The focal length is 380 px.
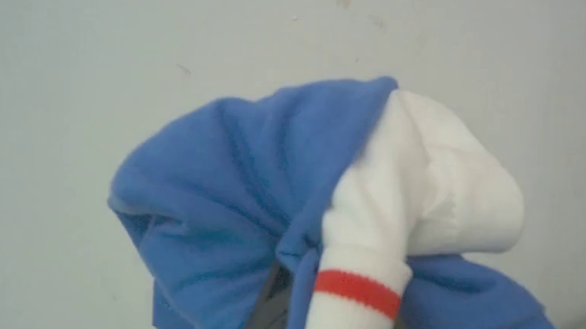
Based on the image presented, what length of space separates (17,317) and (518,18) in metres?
0.68

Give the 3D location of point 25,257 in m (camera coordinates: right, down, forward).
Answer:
(-0.269, 0.095, 0.402)

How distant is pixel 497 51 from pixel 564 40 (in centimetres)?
10.9

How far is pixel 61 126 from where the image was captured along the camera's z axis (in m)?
0.39

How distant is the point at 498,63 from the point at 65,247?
0.54 m

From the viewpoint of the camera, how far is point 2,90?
0.38 m

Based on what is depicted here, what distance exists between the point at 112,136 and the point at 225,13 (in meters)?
0.17

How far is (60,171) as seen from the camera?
39.5 centimetres

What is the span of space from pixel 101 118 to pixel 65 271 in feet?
0.54

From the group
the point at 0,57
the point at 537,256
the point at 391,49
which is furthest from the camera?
the point at 537,256

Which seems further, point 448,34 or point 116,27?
point 448,34

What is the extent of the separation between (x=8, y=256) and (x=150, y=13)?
280mm

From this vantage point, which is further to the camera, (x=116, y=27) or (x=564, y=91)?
(x=564, y=91)

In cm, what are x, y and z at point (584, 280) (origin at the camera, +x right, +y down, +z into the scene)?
(48.3, 19.2, 55.9)

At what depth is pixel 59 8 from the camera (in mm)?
369

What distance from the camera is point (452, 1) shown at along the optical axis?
44.9cm

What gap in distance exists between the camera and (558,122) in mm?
492

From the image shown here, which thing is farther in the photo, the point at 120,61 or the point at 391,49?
the point at 391,49

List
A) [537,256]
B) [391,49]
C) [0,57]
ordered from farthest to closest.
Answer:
[537,256], [391,49], [0,57]

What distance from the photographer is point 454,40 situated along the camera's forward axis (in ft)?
1.49

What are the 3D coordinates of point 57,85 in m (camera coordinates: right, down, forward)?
(-0.221, -0.074, 0.384)

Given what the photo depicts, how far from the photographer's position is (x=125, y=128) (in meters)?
0.40

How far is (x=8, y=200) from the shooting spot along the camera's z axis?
390 mm
